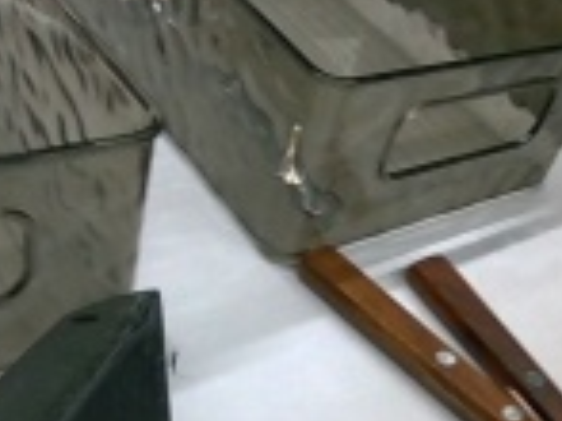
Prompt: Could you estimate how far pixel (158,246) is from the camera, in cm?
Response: 28.8 cm

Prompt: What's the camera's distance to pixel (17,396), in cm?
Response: 7.8 cm

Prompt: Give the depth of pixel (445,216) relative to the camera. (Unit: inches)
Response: 13.1 in

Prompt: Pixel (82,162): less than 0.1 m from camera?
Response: no

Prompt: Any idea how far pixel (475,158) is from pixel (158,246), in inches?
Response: 4.8 in

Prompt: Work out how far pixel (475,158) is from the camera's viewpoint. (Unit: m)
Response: 0.314 m

